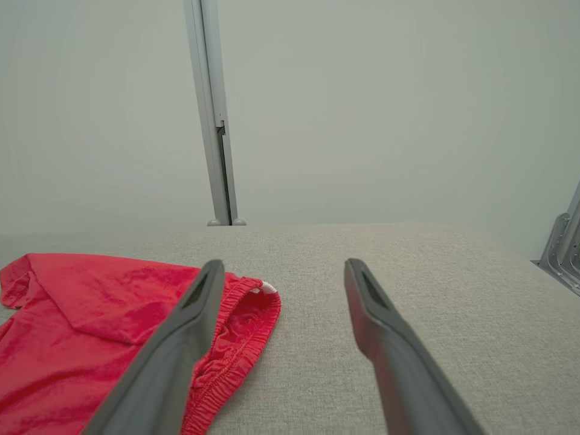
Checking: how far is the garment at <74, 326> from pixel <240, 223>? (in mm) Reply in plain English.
roughly 585 millimeters
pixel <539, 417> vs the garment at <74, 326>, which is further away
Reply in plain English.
Farther: the garment at <74, 326>
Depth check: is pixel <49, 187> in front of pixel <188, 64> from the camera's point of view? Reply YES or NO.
NO
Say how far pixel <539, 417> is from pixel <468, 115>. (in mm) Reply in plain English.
Looks like 697 millimeters.
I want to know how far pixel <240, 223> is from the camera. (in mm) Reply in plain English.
I'd say 822 millimeters.
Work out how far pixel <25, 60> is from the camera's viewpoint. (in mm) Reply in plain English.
642 millimeters from the camera.
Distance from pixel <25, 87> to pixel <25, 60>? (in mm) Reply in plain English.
Roughly 62 millimeters.
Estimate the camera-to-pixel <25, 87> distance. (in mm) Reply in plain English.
Maybe 665 millimeters.
